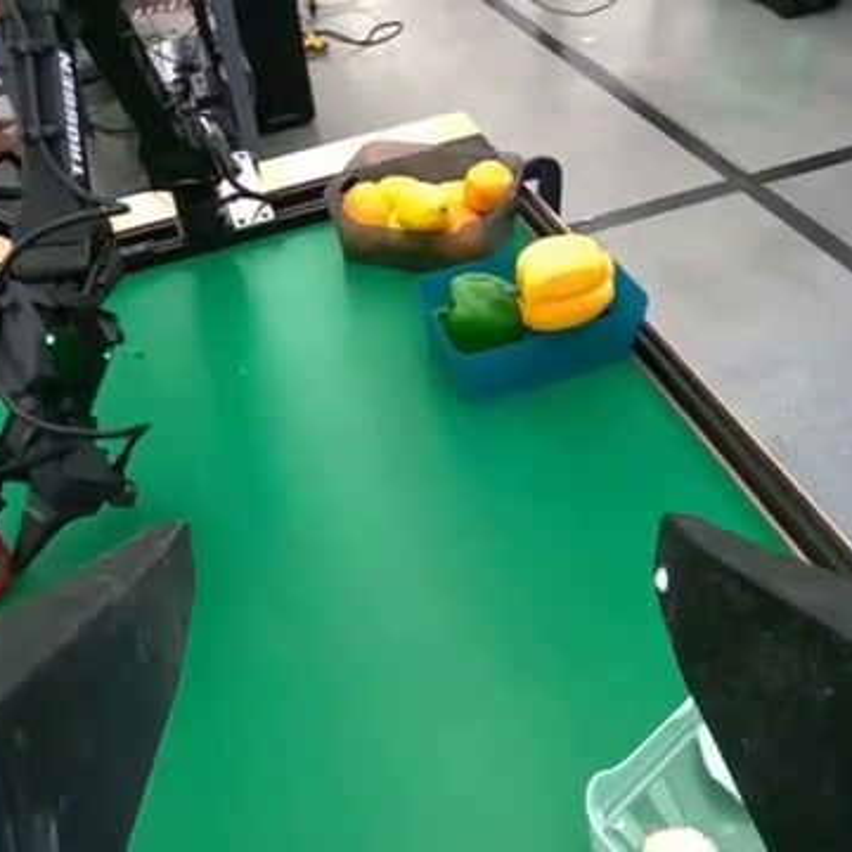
**Question:** Suppose the planner mirrors the frame horizontally. Which side, left or right, holds the yellow pepper at <566, 270>?
**Answer:** left

**Question:** Going from the top of the image toward the bottom, which do you get to later: the yellow fruit at <488, 178> or the green pepper at <481, 318>?
**Answer:** the green pepper

